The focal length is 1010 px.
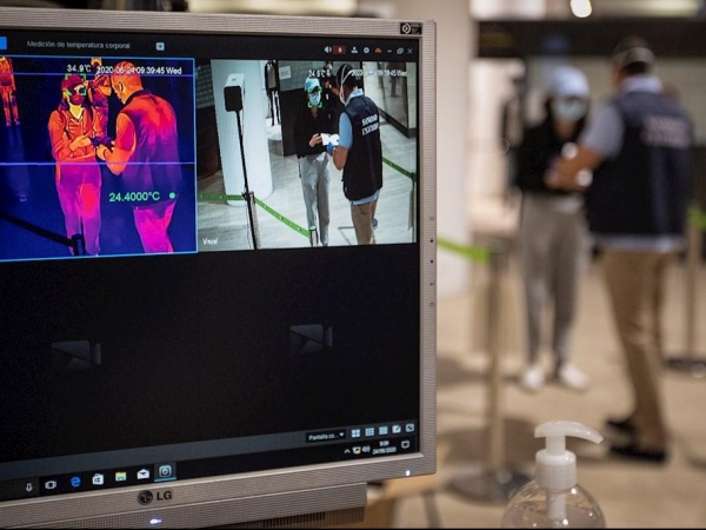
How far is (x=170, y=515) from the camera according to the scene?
1384 millimetres

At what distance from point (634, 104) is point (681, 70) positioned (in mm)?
7010

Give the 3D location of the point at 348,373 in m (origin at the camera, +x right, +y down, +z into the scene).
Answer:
(-0.01, 0.15, 1.44)

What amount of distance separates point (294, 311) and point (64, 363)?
31cm

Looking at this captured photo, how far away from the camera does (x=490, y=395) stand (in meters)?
4.30

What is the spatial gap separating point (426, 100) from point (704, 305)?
774cm

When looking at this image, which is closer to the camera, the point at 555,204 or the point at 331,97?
the point at 331,97

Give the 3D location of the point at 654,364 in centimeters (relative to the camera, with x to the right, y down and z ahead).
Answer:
(137, 45, 459)

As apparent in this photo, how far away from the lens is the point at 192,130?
52.9 inches

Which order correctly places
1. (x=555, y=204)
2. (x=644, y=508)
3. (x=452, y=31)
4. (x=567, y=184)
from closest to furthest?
(x=644, y=508), (x=567, y=184), (x=555, y=204), (x=452, y=31)

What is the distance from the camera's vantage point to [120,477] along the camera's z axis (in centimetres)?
136

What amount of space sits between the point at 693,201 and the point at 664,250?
682cm

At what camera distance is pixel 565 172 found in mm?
4576

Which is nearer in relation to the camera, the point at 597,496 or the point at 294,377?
the point at 294,377

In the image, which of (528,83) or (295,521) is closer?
(295,521)

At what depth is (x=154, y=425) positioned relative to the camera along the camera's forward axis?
137cm

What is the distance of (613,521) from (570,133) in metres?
2.58

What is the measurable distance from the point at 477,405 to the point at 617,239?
156 cm

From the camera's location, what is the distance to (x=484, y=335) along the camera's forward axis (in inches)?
175

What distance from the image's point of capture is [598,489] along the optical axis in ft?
13.8

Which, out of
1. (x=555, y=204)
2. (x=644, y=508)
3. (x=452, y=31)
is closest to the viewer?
(x=644, y=508)

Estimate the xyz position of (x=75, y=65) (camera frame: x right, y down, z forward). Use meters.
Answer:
(-0.35, -0.26, 1.29)

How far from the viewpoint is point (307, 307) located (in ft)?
4.63
